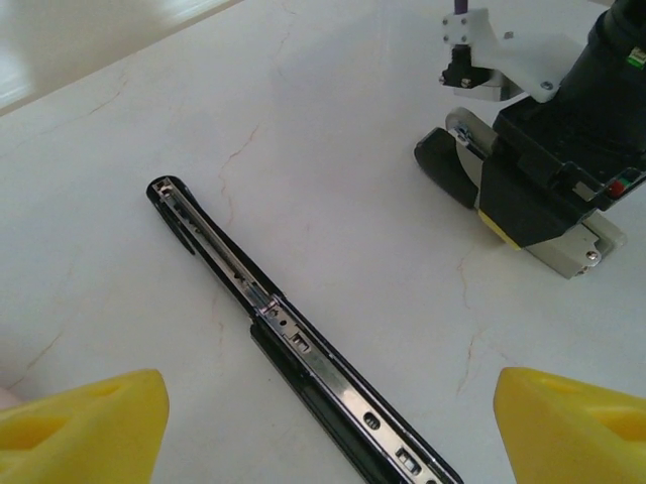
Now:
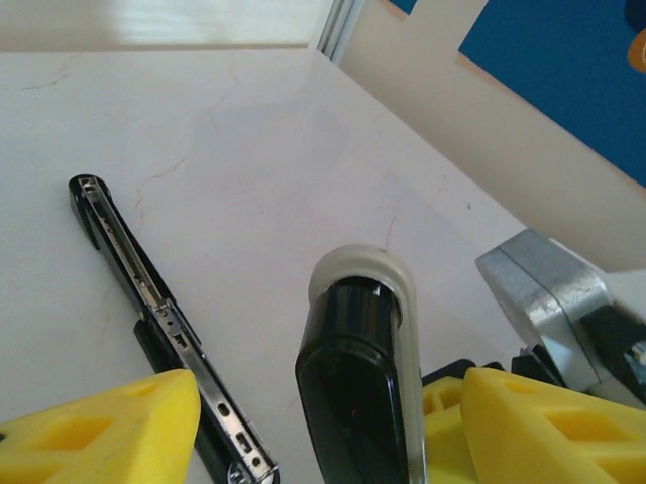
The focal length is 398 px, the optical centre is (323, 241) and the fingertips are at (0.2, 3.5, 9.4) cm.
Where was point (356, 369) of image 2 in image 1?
out of view
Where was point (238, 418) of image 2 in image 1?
[394, 430]
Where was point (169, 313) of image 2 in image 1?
[279, 310]
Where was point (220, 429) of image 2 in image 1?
[371, 444]
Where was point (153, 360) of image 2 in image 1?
[280, 368]
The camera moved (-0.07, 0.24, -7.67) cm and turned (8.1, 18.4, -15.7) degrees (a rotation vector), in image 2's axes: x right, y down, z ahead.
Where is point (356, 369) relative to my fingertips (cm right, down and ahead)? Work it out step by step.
Same point in image 1: out of view, so can't triangulate
Depth by eye ≈ 9.9 cm
Right of the camera = (x − centre x) × depth ÷ focal length = (356 − 323) × 9.9 ÷ 398 = 0.8 cm
Down from the camera = (y − centre y) × depth ÷ focal length = (369 − 241) × 9.9 ÷ 398 = 3.2 cm
Offset = (right, down, depth) − fingertips = (0.8, 3.2, 9.9) − (0.2, 3.5, 9.4) = (0.6, -0.3, 0.5) cm
Between the fingers? maybe
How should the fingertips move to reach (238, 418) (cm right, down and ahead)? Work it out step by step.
Same point in image 1: (394, 430)
Lens distortion: small
With the camera's turn undone = (394, 430) rotated by (-8.1, -18.4, 15.7) degrees = (199, 503)
Parallax in y = 503 − 418 = 85 px
Pixels from centre = 503 − 241 = 262 px
Depth = (focal length × move down − pixels from centre × move ahead) ÷ parallax = (398 × 0.24 − 262 × (-7.67)) ÷ 85 = (95.52 − (-2009.54)) ÷ 85 = 2105.06 ÷ 85 = 24.8 cm
Right of the camera ≈ -5.3 cm
Down from the camera ≈ 11.2 cm
Offset = (right, down, depth) − fingertips = (-5.3, 11.2, 24.8) − (0.2, 3.5, 9.4) = (-5.5, 7.7, 15.4) cm
Between the fingers? no
